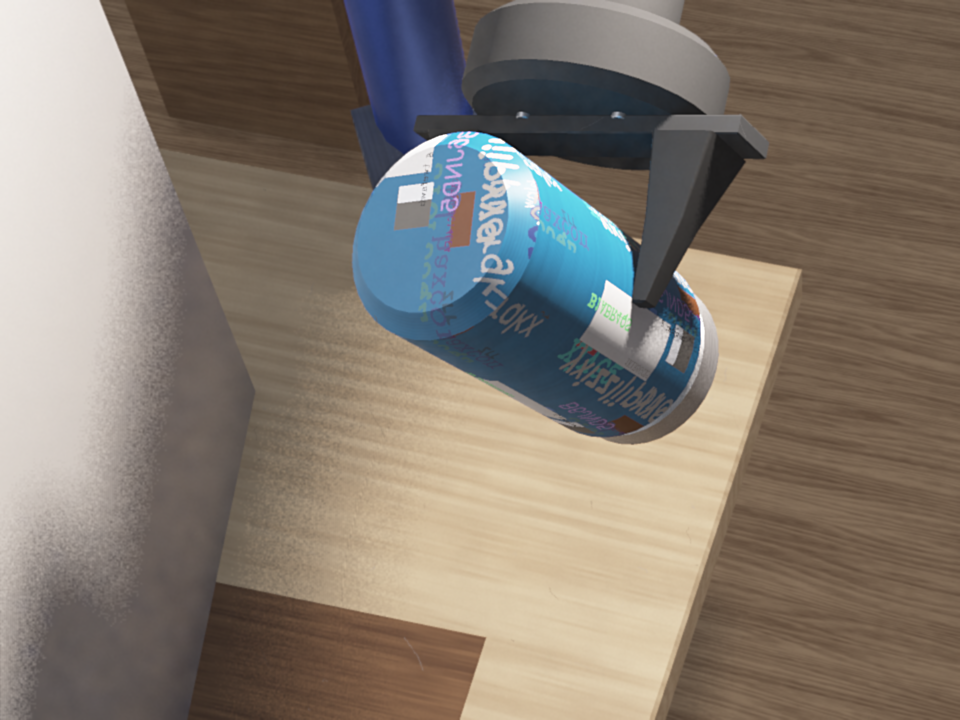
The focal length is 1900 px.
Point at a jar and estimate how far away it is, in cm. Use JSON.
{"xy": [529, 292], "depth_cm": 51.4}
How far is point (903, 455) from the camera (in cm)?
203.7
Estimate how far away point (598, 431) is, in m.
0.594
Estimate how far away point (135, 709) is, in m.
0.846
